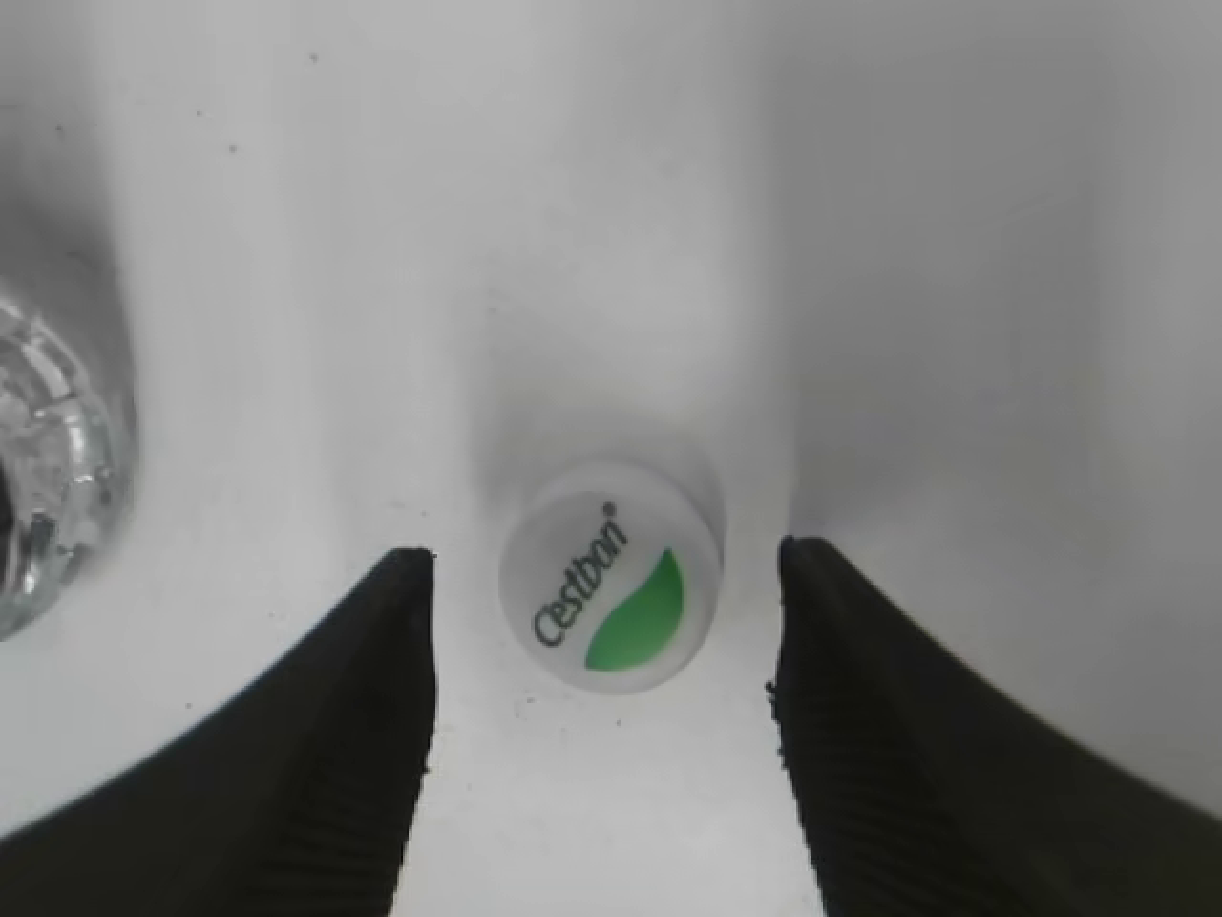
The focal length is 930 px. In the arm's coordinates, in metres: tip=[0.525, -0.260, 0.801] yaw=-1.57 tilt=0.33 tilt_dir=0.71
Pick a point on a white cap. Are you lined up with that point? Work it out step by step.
White cap: pixel (611, 583)
Spot straight below the gripper: (617, 598)
Offset right in the picture ≈ -0.001 m
Offset up in the picture ≈ 0.002 m
Picture right, in the arm's axes = (cos(yaw), sin(yaw)) = (cos(-1.57), sin(-1.57)) = (0.001, -1.000)
Picture up, in the arm's axes = (-sin(yaw), cos(yaw)) = (1.000, 0.001)
Move = offset right × picture right + offset up × picture up = -0.001 × (0.001, -1.000) + 0.002 × (1.000, 0.001) = (0.002, 0.001) m
Target = tip + move = (0.525, -0.260) + (0.002, 0.001) = (0.527, -0.259) m
Length of the move = √(0.002² + 0.001²) = 0.002 m
Lined up (within 0.02 m)? 0.002 < 0.02, so yes
